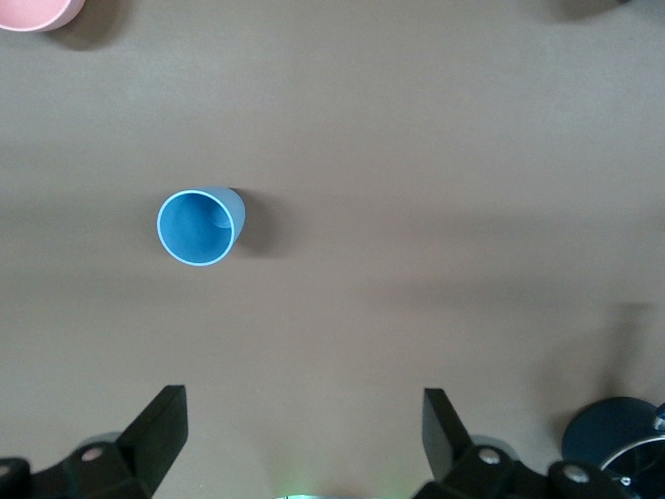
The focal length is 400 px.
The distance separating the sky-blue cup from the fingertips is 366 millimetres.
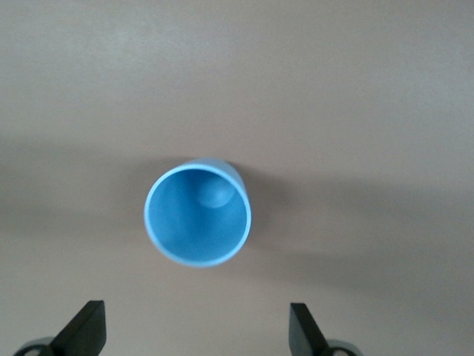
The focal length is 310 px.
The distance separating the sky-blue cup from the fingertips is 160 millimetres.
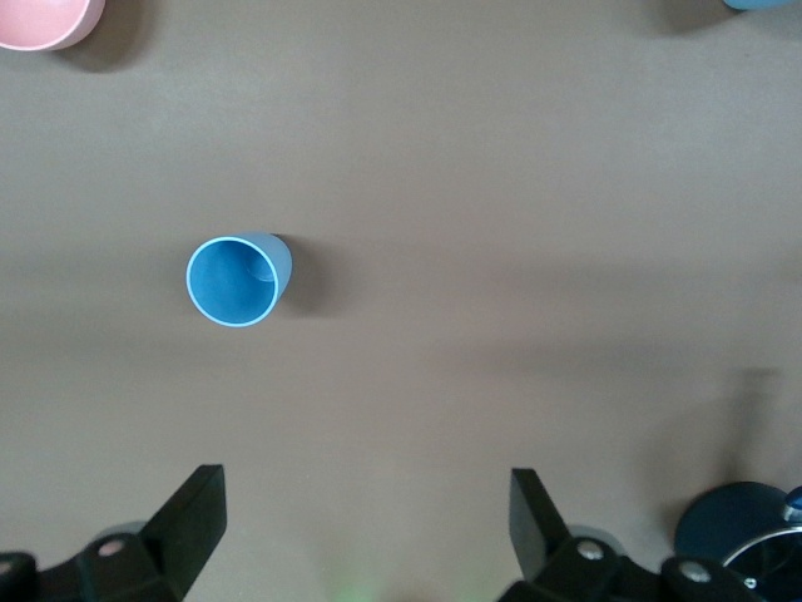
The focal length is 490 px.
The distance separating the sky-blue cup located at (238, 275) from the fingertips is 373 millimetres.
